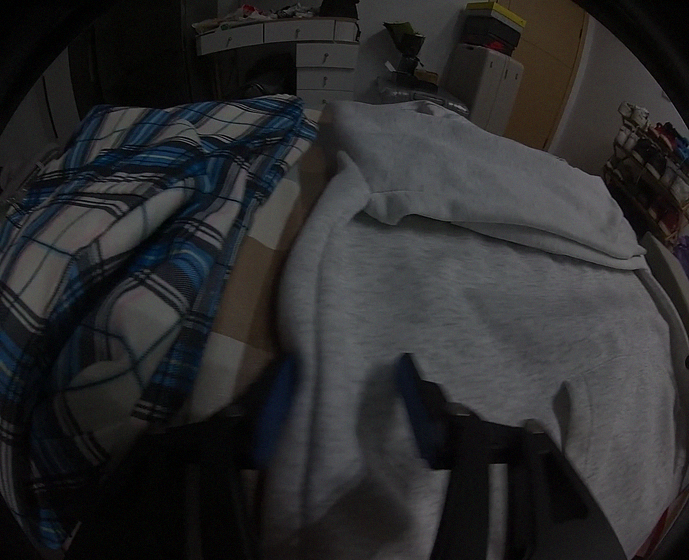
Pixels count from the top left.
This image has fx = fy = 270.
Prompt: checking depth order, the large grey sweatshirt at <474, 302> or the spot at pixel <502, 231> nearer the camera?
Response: the large grey sweatshirt at <474, 302>

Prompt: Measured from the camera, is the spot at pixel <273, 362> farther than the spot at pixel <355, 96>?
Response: nope

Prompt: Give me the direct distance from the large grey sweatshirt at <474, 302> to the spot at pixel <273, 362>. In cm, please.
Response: 12.8 centimeters

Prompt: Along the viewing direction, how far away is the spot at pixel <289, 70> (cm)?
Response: 112.0 centimeters

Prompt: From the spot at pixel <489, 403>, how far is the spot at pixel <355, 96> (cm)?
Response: 194.7 centimeters

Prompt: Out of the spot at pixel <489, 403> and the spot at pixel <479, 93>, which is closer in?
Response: the spot at pixel <489, 403>

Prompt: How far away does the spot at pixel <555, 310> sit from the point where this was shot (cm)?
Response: 16.3 centimeters

